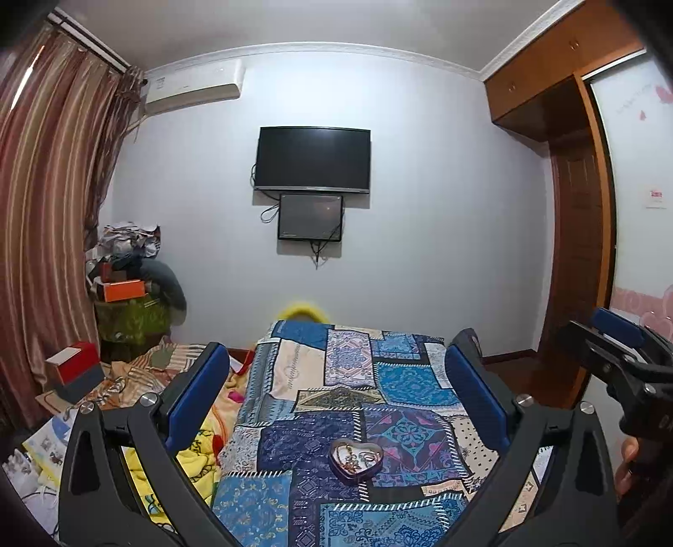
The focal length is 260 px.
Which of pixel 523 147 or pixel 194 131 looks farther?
pixel 523 147

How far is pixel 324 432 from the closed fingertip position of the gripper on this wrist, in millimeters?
453

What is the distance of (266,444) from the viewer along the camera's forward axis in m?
0.414

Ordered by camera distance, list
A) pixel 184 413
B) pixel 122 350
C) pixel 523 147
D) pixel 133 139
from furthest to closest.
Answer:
pixel 523 147, pixel 133 139, pixel 122 350, pixel 184 413

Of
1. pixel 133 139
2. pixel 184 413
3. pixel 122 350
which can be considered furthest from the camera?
pixel 133 139

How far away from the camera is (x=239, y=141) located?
5.093 ft

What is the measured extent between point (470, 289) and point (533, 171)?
128.8cm

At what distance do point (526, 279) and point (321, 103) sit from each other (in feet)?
7.136

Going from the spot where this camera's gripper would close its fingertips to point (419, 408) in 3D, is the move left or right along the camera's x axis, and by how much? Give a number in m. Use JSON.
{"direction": "right", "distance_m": 0.221}

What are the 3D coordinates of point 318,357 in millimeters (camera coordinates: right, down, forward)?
(-67, 306, 887)

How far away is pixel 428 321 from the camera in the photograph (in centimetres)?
178.5

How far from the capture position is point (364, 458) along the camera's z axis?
1.251 ft

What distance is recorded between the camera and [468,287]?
5.818 ft

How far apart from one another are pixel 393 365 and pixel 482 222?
4.635 feet

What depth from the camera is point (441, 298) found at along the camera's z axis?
69.57 inches

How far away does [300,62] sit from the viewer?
149.4 centimetres

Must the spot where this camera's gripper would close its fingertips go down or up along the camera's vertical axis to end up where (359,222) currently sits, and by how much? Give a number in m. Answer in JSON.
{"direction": "up", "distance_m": 0.351}

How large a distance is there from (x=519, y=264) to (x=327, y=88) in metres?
2.064

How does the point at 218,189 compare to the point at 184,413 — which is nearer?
the point at 184,413

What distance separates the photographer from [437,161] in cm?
164.8

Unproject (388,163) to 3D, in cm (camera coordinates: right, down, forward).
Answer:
(34.4, -73.3, 163.3)

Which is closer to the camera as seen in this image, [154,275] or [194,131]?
[154,275]

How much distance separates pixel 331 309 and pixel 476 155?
160.9cm

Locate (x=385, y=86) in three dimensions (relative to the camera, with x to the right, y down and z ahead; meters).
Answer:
(0.364, -1.386, 1.558)

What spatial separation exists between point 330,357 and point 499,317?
166.7cm

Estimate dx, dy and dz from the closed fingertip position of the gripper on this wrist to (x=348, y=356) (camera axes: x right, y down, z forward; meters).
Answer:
(0.042, 0.277, 0.784)

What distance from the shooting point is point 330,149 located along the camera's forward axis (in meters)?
1.531
